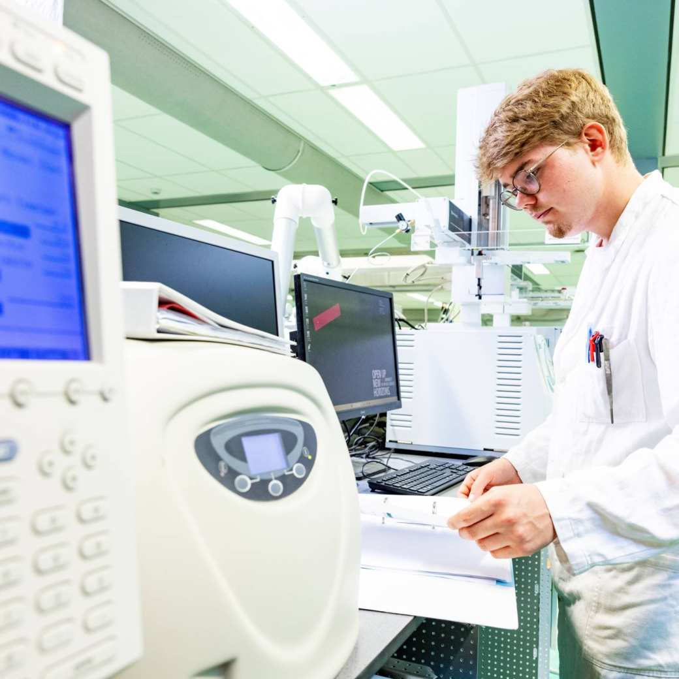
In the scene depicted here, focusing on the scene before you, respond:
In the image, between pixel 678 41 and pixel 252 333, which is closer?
pixel 252 333

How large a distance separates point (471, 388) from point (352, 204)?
12.9ft

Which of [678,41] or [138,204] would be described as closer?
[678,41]

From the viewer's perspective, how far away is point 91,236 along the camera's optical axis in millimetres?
354

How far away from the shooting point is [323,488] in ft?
1.87

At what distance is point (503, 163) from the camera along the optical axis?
1.11m

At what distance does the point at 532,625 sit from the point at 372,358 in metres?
0.76

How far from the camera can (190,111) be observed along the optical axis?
11.4 ft

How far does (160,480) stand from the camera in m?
0.41

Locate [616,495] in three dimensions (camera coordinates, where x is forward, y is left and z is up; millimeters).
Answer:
(776, -356, -201)

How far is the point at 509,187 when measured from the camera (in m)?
1.16

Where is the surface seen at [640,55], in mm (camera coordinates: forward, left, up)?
(3105, -1546, 1459)

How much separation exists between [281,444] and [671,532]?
543 millimetres

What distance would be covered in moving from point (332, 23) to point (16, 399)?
3246 millimetres

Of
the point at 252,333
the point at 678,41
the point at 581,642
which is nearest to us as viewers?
the point at 252,333

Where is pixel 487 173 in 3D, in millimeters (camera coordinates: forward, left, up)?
(1180, -289, 325)

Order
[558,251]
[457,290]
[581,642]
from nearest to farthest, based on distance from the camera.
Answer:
[581,642], [558,251], [457,290]

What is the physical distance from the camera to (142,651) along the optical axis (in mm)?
339

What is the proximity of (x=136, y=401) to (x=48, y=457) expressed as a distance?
12cm

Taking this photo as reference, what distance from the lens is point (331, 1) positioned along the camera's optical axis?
291 cm

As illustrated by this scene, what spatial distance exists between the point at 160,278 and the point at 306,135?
380 centimetres

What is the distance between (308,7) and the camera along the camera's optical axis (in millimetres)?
2965
